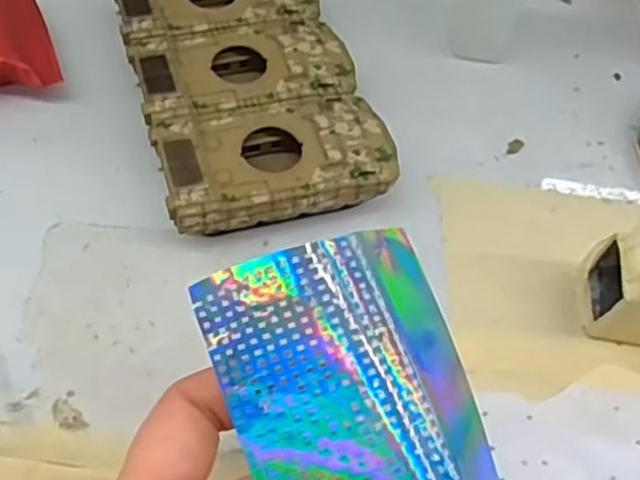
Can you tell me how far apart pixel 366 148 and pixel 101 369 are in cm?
13.8

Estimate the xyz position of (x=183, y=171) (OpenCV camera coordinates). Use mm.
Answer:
(-54, -27, 271)

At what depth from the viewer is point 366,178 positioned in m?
0.28

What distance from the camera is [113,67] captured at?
1.083 feet

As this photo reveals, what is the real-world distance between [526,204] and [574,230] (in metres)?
0.02

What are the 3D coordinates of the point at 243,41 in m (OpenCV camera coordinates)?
(-0.035, -0.091, 0.318)

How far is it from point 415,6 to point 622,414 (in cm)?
23.2

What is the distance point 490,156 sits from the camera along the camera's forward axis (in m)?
0.33

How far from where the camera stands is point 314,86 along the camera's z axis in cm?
30.8

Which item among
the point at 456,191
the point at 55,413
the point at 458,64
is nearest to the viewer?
the point at 55,413

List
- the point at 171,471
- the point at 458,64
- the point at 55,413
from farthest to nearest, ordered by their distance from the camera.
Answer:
the point at 458,64 → the point at 55,413 → the point at 171,471

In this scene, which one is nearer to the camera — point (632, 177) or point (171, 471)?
point (171, 471)

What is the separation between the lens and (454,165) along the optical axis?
12.70 inches

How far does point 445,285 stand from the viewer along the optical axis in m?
0.29

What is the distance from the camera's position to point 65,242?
278 mm

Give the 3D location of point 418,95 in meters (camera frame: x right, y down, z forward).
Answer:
(0.047, -0.070, 0.342)

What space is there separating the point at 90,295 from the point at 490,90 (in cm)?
21.3

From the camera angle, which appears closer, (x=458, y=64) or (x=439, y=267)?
(x=439, y=267)

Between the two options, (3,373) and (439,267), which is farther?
(439,267)

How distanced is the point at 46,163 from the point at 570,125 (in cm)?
24.5

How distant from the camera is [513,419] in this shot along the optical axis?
0.26m

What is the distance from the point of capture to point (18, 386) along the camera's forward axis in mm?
243

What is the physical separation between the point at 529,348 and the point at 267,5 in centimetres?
19.6
